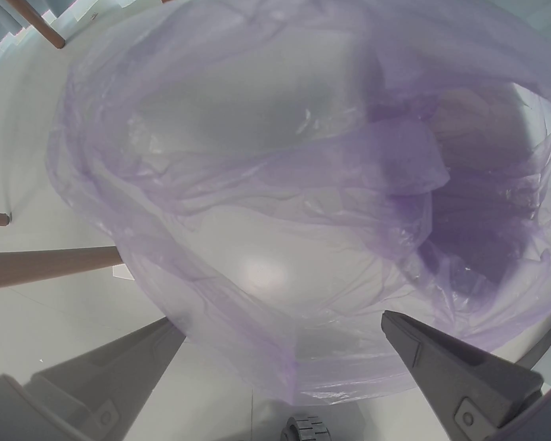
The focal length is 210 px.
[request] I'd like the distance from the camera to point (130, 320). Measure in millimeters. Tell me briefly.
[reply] The distance between the lens and point (130, 320) is 281 mm.
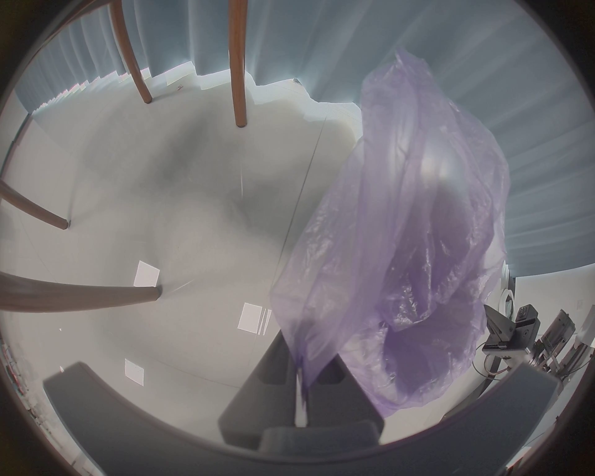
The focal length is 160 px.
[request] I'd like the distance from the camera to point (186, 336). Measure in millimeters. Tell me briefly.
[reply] The distance between the lens and point (186, 336) is 236 mm.
